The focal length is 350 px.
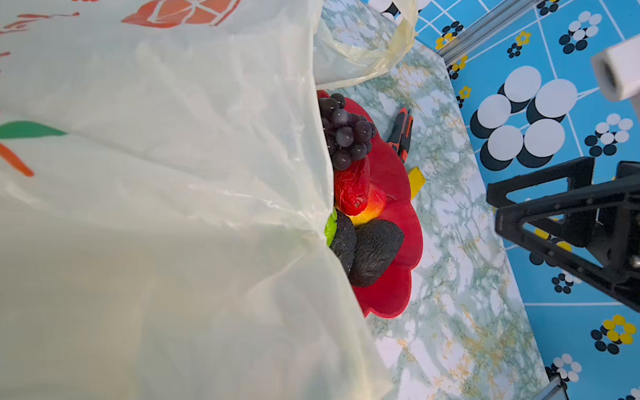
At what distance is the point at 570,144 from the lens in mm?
698

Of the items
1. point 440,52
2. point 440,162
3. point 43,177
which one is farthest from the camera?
point 440,52

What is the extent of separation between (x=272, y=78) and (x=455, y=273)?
0.54 metres

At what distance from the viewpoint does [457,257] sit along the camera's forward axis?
1.921 feet

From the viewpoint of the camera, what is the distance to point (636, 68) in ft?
0.63

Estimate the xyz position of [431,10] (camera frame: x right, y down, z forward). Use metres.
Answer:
(0.253, -0.402, 0.766)

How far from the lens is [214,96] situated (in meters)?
0.09

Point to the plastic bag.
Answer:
(87, 282)

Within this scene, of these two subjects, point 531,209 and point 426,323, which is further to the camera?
point 426,323

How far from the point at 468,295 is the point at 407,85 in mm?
375

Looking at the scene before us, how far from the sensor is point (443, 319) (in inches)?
19.85

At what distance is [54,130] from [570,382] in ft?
2.90

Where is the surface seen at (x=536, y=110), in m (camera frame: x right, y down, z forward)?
(0.475, -0.185, 0.747)

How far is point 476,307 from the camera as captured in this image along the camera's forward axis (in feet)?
1.88

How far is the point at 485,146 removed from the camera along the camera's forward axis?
82.5 centimetres

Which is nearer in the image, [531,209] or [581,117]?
[531,209]

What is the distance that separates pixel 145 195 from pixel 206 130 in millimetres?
21

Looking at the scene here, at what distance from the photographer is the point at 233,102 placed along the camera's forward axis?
9.4 cm
